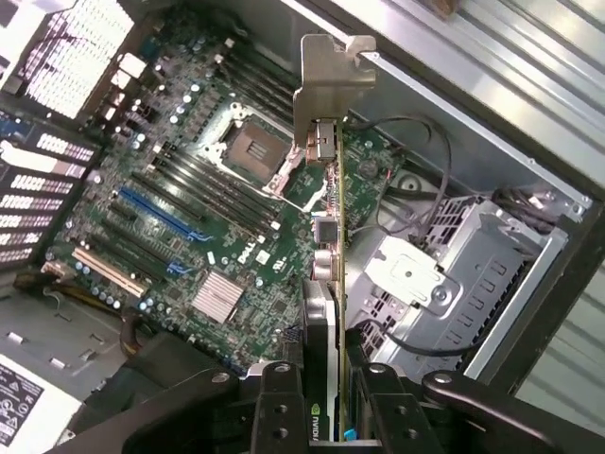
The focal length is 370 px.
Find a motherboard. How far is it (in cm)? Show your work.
Location: (190, 231)
Endpoints: (156, 323), (275, 64)
Apparent span = √((275 − 156)² + (323 − 64)²) = 285 px
Real span ≈ 31.4 cm
Distance from the camera = focal length × real span / apparent span = 370 × 31.4 / 285 = 40.8 cm
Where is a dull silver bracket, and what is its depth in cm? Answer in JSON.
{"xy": [335, 80], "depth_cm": 11.9}
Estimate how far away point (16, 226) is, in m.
0.348
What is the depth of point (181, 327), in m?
0.414
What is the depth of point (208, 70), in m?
0.404
